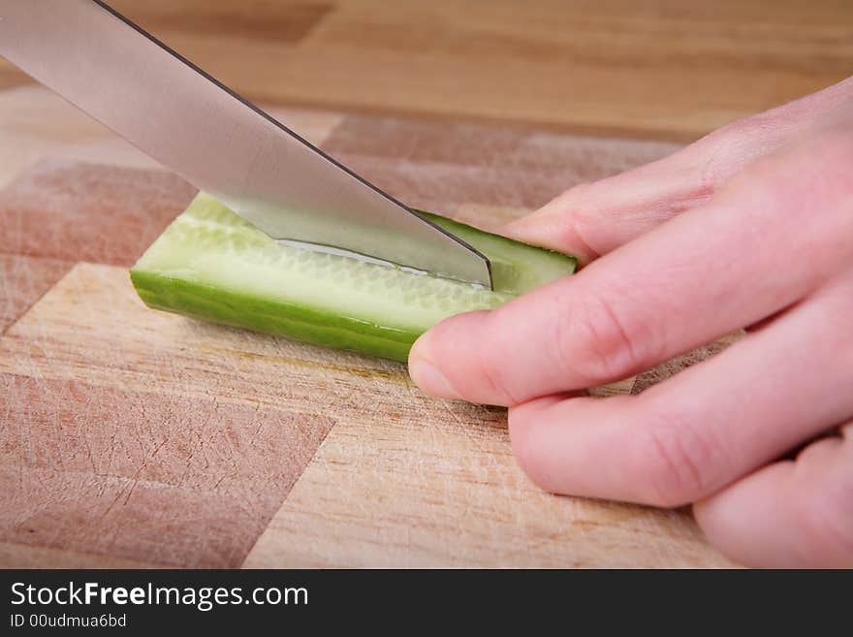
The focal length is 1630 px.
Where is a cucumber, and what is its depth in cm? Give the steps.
Location: (320, 282)
Opposite edges: (130, 270), (572, 270)
Size in the image = 572 − 130 = 442 px
Physical size ≈ 8.5 cm
Depth = focal length × physical size / size in the image = 1630 × 8.5 / 442 = 31.3 cm
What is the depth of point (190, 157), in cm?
31.4
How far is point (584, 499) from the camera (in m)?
0.284
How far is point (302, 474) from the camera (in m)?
0.291
